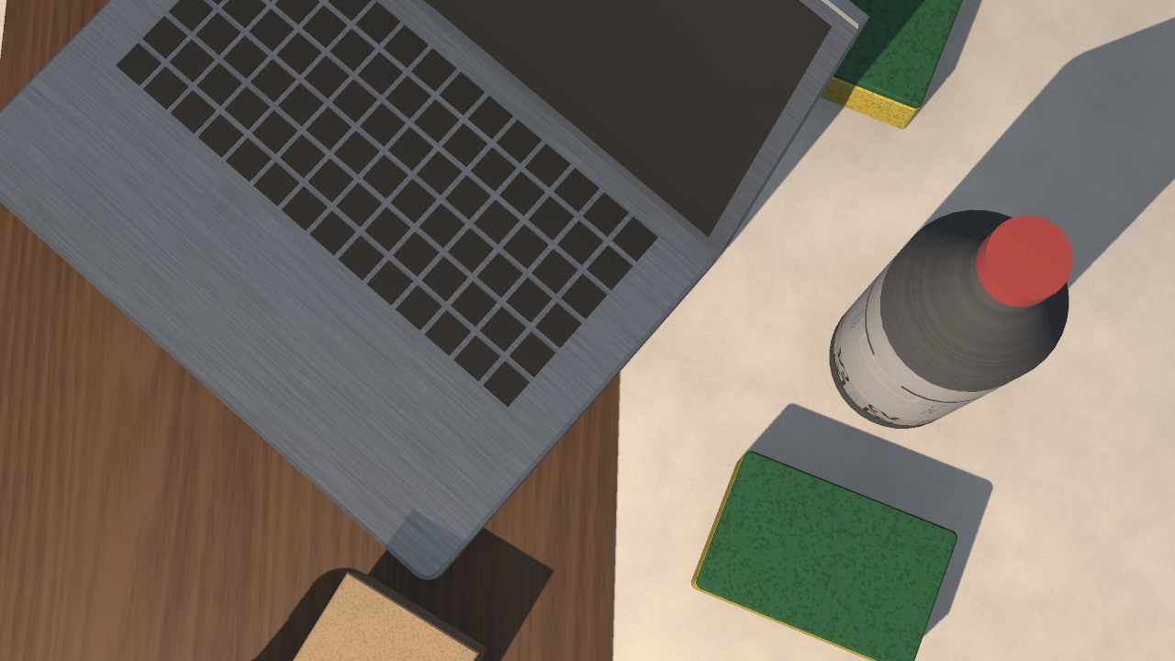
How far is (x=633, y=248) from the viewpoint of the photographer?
711 mm

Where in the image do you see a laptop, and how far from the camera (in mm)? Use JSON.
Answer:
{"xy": [411, 211], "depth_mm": 715}

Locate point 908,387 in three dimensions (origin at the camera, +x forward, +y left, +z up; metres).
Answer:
(0.609, -0.134, -0.024)

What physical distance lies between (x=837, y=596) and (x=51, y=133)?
1.453 feet

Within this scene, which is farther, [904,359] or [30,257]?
[30,257]

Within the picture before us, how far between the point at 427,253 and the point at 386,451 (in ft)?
0.322

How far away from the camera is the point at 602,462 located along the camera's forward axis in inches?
27.76

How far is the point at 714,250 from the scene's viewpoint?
709 millimetres

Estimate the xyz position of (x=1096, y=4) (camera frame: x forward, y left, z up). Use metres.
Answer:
(0.748, -0.262, 0.168)

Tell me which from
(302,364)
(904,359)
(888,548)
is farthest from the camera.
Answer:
(302,364)

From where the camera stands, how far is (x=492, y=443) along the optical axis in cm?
69.5

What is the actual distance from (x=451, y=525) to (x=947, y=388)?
0.802ft

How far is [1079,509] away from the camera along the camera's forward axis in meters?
0.701

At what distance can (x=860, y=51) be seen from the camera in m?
0.703

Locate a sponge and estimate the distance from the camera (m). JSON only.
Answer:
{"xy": [824, 560], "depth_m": 0.658}

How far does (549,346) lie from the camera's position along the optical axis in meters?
0.703

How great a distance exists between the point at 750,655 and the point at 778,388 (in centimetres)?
12.8

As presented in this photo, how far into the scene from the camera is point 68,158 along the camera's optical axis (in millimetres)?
721
